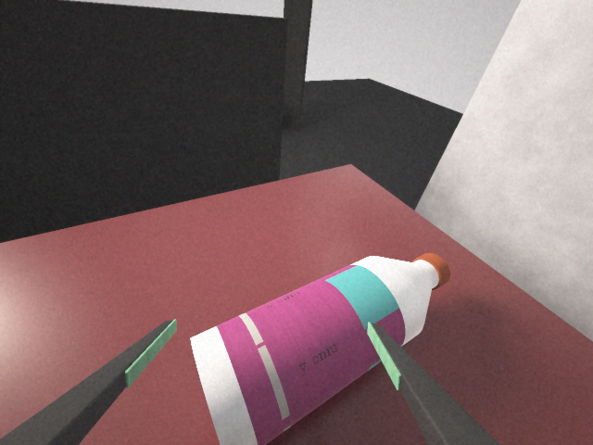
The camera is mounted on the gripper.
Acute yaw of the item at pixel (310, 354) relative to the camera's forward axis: 55°
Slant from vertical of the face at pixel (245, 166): 0°
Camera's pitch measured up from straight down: 49°
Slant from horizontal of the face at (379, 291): 10°
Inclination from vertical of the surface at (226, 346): 76°
